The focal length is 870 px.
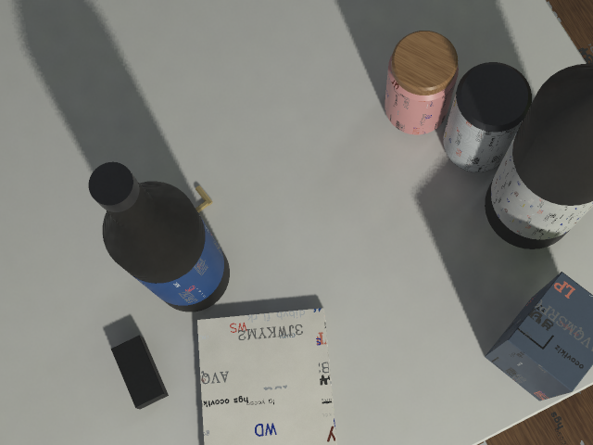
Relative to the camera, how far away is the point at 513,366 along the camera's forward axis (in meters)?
0.769

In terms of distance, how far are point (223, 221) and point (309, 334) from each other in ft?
0.478

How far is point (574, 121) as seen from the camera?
603 millimetres

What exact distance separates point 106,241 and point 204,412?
223 millimetres

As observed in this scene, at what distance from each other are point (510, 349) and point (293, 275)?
9.12 inches

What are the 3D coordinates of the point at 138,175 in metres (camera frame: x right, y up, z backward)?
(-0.162, 0.048, -0.895)

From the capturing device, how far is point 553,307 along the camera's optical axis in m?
0.709

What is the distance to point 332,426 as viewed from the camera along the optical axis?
2.645 feet

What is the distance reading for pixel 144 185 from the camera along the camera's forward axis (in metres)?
0.660

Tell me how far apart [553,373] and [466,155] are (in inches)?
9.20

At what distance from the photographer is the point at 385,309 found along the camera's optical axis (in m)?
0.844

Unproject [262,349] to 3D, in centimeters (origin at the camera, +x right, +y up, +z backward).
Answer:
(-3.2, -12.1, -82.8)

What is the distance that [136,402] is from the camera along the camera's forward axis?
81.5 cm

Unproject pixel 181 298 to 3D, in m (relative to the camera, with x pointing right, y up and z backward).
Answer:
(-0.103, -0.068, -0.779)

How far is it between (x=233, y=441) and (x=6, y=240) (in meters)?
0.311

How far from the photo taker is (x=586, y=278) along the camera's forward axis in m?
0.840

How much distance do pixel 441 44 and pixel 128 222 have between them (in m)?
0.346

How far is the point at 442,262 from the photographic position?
85.2 centimetres
